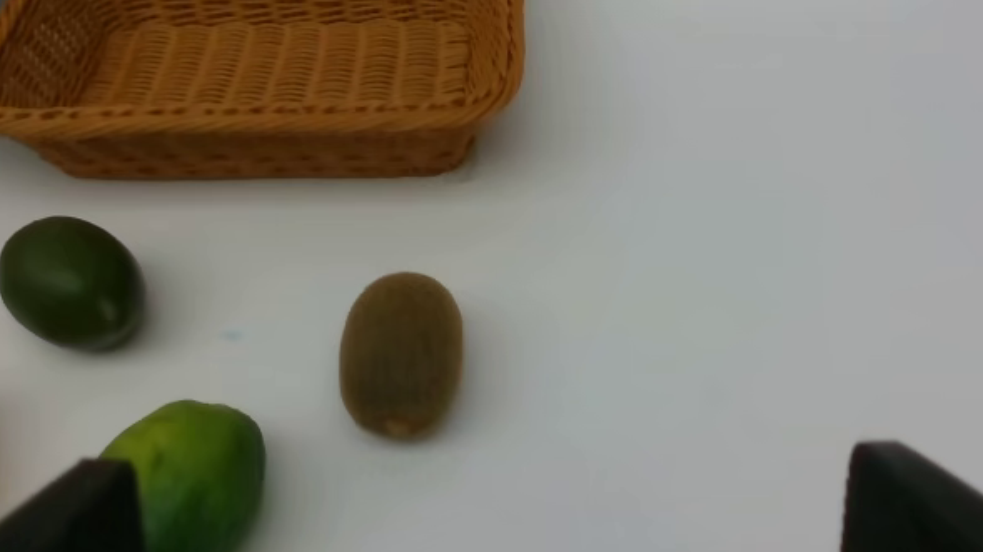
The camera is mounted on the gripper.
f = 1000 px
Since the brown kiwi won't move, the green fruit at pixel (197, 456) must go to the right in the image to meet it.
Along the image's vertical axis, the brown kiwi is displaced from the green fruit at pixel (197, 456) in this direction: up.
